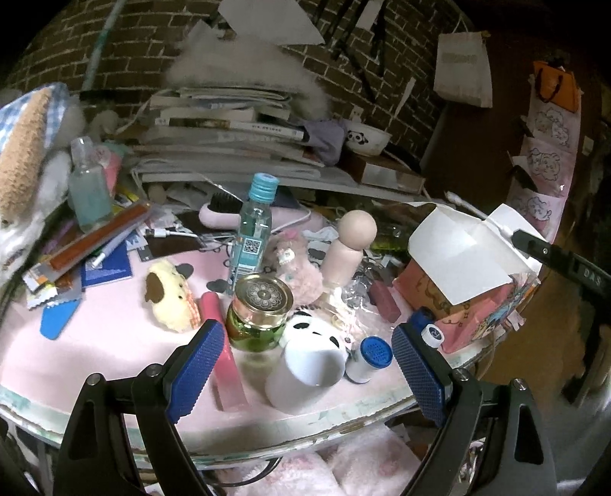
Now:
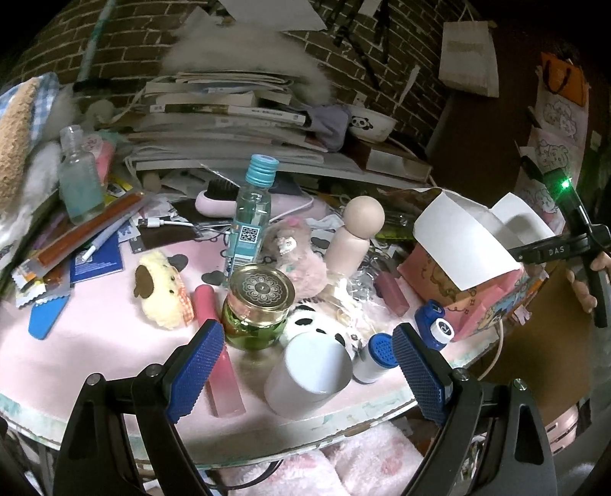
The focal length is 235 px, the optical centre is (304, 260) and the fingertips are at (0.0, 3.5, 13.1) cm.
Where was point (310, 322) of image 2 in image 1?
[307, 326]
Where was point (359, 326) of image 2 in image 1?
[352, 331]
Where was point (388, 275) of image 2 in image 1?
[381, 284]
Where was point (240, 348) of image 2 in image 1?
[243, 350]
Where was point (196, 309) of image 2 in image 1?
[202, 313]
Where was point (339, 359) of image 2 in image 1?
[333, 359]
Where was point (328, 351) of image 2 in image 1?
[324, 351]
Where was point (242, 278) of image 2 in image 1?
[245, 285]
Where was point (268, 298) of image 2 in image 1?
[269, 303]
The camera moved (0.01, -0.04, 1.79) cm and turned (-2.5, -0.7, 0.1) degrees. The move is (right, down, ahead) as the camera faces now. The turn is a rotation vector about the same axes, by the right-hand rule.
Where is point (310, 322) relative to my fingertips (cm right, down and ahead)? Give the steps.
Match in image 1: (307, 326)
Lens distortion: small
Corrected for the turn = (307, 326) rotated by (2.5, 0.7, -0.1) degrees = (310, 315)
Parallax in y = 315 - 322 = -7 px, too small to triangulate
Depth by eye: about 16.7 cm
Right of the camera = (x - centre x) * depth / focal length = (310 - 304) * 16.7 / 235 = 0.4 cm
Down from the camera = (y - centre y) * depth / focal length = (322 - 260) * 16.7 / 235 = 4.4 cm
From the fingertips = (right, down, depth) - fingertips = (0.4, 4.4, 16.7) - (0.0, 3.5, 13.1) = (0.4, 0.9, 3.6) cm
Would the fingertips close on that exact spot? no
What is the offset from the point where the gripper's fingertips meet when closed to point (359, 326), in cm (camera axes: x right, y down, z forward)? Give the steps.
Match in image 1: (352, 331)
Lens distortion: small
Corrected for the turn = (352, 331) rotated by (2.5, 0.7, -0.1) degrees = (355, 320)
Parallax in y = 320 - 326 = -6 px, too small to triangulate
Depth by eye: about 21.0 cm
Right of the camera: about 5.1 cm
Down from the camera: about 6.2 cm
From the fingertips = (right, down, depth) - fingertips = (5.1, 6.2, 21.0) - (0.0, 3.5, 13.1) = (5.1, 2.7, 7.9) cm
Would the fingertips close on that exact spot? no
